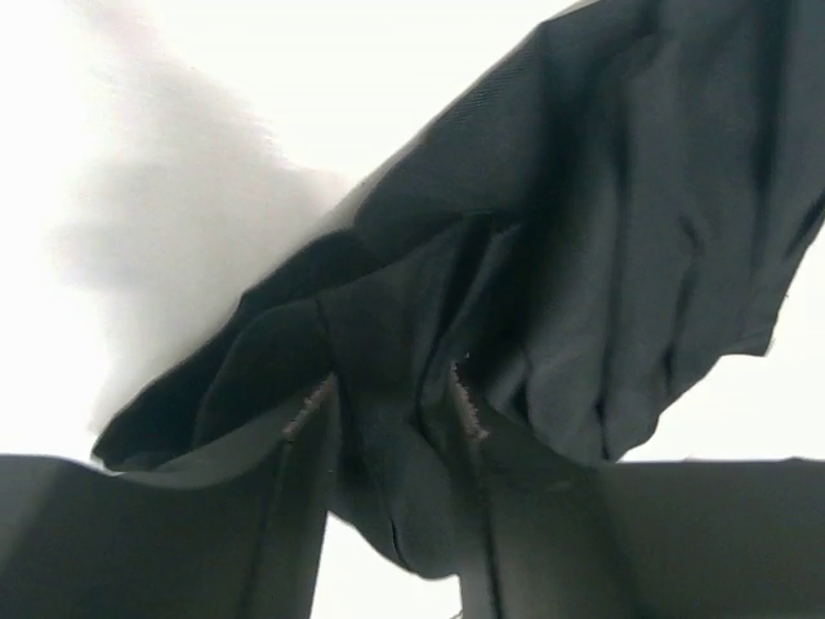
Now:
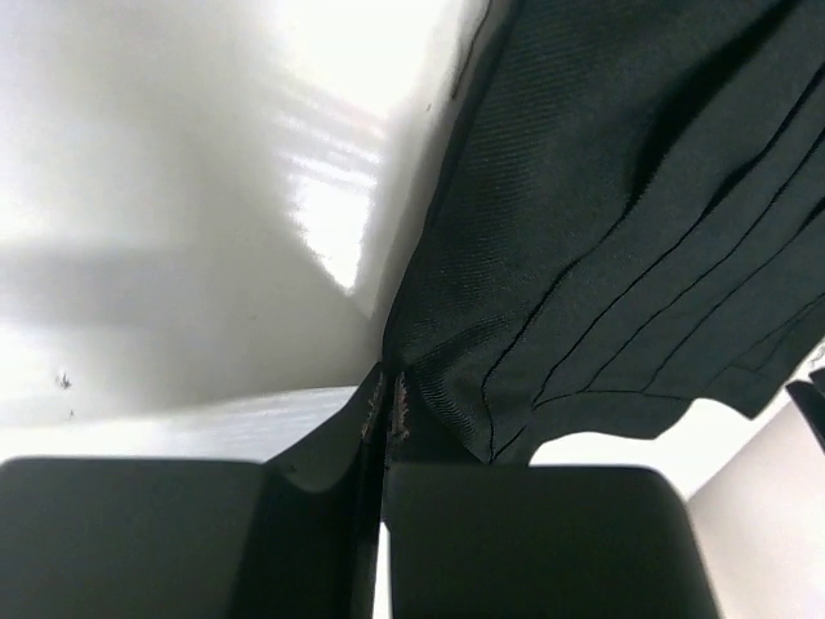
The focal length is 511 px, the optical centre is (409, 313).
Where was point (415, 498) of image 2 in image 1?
on the gripper
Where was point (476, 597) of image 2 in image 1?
on the gripper
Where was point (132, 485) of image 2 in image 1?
on the gripper
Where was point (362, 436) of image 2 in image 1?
on the gripper
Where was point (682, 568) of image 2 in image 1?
on the gripper
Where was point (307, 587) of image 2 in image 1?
on the gripper
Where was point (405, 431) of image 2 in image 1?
on the gripper
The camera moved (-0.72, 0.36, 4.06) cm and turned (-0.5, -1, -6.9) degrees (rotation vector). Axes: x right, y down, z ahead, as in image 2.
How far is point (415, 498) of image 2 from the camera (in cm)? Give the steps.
In image 1: it moves with the camera, so can't triangulate
Depth by eye: about 3.3 cm
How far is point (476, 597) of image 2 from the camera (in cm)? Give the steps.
In image 1: it moves with the camera, so can't triangulate
Depth by eye: about 3.0 cm
